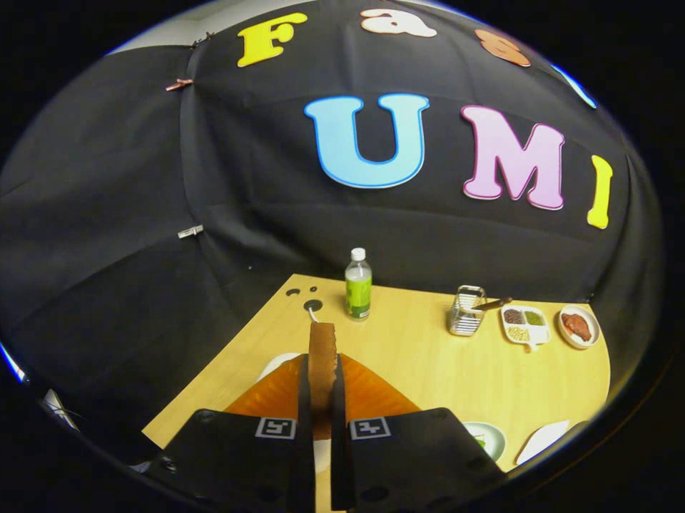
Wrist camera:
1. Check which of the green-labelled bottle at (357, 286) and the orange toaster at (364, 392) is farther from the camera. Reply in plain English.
I think the green-labelled bottle.
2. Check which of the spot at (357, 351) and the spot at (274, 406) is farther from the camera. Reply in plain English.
I think the spot at (357, 351).
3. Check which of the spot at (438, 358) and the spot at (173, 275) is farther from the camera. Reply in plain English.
I think the spot at (173, 275).
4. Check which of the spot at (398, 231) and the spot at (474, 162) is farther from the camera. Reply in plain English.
I think the spot at (398, 231).
